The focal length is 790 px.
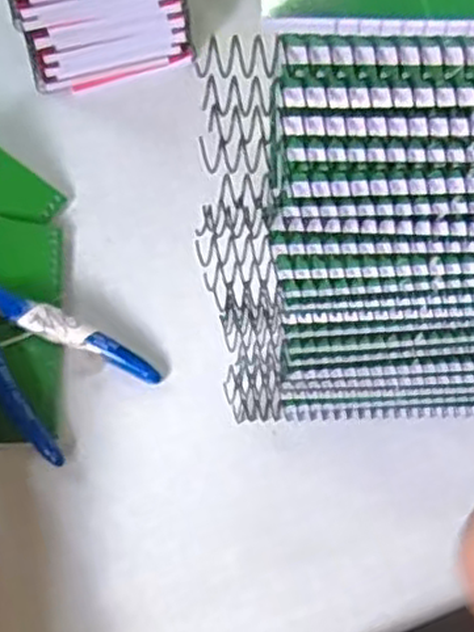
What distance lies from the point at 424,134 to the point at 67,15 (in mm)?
314

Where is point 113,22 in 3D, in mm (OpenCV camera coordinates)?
(-72, -175, 497)

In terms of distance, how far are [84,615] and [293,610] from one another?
99mm

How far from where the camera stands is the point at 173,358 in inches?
17.17

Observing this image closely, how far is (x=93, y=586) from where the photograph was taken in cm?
38.2

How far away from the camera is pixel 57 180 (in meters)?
0.501

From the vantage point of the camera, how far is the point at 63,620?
376mm

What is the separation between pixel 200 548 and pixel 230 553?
0.049 feet

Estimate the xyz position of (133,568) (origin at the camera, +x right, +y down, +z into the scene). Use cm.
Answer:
(-5.0, 12.3, 38.3)

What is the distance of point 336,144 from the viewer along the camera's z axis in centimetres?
25.1

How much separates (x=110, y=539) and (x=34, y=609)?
0.046 m

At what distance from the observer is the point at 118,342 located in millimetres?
434

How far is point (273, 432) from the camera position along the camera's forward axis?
1.349ft

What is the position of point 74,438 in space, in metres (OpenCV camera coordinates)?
(-0.083, 0.065, 0.418)

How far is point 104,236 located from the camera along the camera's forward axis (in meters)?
0.482

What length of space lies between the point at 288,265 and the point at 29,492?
0.644 feet

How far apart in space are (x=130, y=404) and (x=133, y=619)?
4.31 inches

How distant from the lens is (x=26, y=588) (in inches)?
15.18
